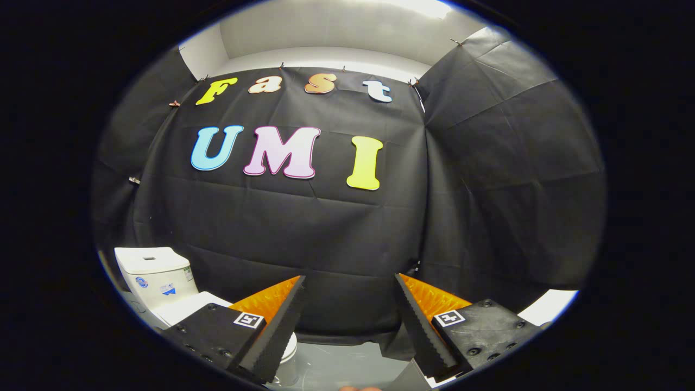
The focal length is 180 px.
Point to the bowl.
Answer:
(290, 353)

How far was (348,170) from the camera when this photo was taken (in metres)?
0.83

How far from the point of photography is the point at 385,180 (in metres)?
0.86

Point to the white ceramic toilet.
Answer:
(163, 288)

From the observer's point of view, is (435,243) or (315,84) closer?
(435,243)

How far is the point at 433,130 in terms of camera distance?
0.90 m

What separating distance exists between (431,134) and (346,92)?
0.62m

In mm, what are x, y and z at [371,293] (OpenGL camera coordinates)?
(92, -510, -764)

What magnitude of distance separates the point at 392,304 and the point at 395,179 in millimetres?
752

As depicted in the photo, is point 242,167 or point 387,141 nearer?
point 242,167

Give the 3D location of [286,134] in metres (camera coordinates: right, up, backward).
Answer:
(-0.341, 0.401, -0.816)

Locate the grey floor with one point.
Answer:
[347, 367]

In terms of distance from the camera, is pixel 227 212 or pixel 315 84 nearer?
pixel 227 212

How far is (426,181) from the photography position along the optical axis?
886 mm

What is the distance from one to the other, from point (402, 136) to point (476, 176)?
1.621 ft

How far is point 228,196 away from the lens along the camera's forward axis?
709 mm

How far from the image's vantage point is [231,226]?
0.69 metres

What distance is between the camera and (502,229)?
1.609 feet

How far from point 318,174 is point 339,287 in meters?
0.61

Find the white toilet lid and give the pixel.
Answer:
(187, 307)

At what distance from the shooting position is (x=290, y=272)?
2.351 feet
